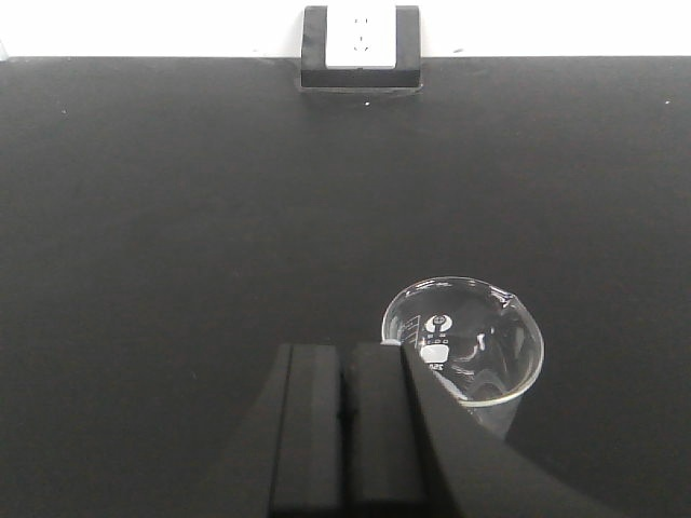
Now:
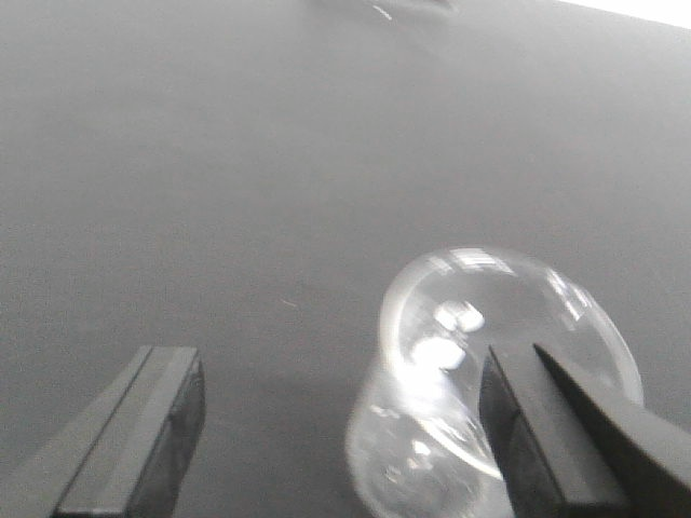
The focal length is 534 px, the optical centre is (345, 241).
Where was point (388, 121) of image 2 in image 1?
[380, 189]
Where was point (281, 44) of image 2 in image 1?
[290, 144]
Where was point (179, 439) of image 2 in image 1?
on the gripper
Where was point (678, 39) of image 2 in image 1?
[618, 73]
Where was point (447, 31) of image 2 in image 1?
[419, 107]
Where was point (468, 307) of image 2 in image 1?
[437, 313]
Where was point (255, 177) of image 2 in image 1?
[285, 250]
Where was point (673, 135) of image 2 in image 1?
[614, 158]
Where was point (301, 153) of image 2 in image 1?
[317, 226]
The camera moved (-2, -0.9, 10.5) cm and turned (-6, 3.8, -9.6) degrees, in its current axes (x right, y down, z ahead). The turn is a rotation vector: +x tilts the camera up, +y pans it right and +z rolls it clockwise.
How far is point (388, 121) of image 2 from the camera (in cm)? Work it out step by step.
In image 1: (380, 189)
Lens distortion: small
Corrected for the turn = (380, 189) rotated by (6, -3.8, 9.6) degrees = (358, 136)
Parallax in x = 358 - 388 = -30 px
Pixels from centre = 358 - 345 = 13 px
Depth = (focal length * move right - pixels from centre * move ahead) / parallax = (534 * (-2) - 13 * 10.5) / (-30) = (-1068 - 136.5) / (-30) = -1204.5 / (-30) = 40.1 cm
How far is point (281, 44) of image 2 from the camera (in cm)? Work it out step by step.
In image 1: (290, 144)
Lens distortion: small
Corrected for the turn = (290, 144) rotated by (6, -3.8, 9.6) degrees = (275, 73)
Parallax in y = 73 - 44 = 29 px
Pixels from centre = 73 - 241 = -168 px
Depth = (focal length * move down - pixels from centre * move ahead) / parallax = (534 * (-0.9) - (-168) * 10.5) / 29 = (-480.6 - (-1764)) / 29 = 1283.4 / 29 = 44.3 cm
